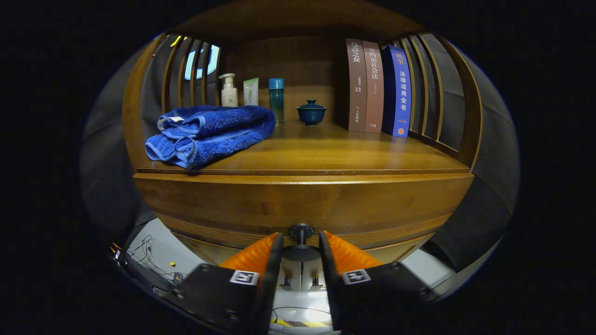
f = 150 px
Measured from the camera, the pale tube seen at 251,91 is 0.31m away.
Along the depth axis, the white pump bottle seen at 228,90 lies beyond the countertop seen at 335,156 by 0.14m.
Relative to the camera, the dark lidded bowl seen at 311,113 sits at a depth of 0.31m.
